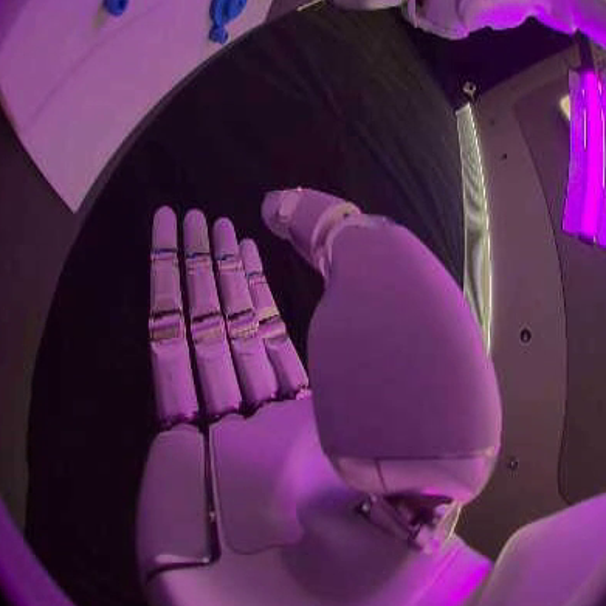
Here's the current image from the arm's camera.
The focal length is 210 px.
* **distance camera to the spot at 487,248:** 116.2 centimeters
* **the spot at 459,121 distance to camera:** 154.0 centimeters
* **the spot at 473,292 depth from viewpoint:** 118.0 centimeters
* **range to the spot at 470,101:** 143.4 centimeters
* **the spot at 186,75 z distance from camera:** 18.2 centimeters
